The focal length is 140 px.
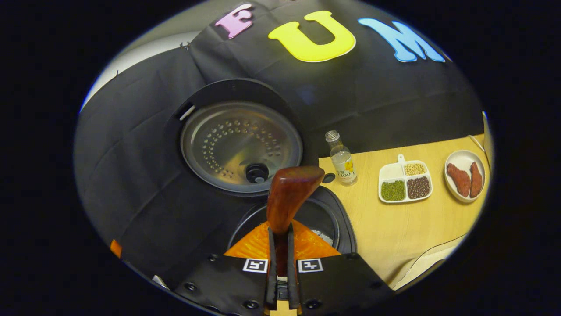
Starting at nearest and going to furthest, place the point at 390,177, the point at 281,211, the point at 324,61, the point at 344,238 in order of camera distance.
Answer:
the point at 281,211 → the point at 344,238 → the point at 390,177 → the point at 324,61

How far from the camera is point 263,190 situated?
26.2cm

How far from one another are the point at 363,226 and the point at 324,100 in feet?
1.741

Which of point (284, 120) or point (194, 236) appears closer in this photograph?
point (284, 120)

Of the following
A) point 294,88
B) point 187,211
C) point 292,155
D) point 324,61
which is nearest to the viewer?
point 292,155

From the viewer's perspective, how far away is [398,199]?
0.253 meters

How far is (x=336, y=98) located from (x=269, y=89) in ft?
1.577

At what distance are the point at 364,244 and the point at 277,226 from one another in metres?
0.269

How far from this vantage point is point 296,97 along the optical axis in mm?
550

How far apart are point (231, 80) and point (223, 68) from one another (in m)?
0.697

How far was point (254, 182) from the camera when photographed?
0.248m

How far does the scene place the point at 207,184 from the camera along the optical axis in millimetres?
225

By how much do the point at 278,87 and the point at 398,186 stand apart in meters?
0.613

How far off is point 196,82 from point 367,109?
94.1cm

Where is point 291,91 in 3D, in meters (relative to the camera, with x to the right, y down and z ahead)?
(0.041, -0.333, 0.539)

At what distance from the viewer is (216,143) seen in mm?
191

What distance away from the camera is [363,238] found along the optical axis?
23.5cm

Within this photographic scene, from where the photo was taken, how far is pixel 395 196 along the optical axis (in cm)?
26.8

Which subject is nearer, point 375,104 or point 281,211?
point 281,211

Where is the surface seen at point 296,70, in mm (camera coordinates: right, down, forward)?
(61, -422, 472)

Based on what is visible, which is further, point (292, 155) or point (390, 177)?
point (390, 177)

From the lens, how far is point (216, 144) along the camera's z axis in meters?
0.192

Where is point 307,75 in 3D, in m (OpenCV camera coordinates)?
(0.102, -0.392, 0.475)
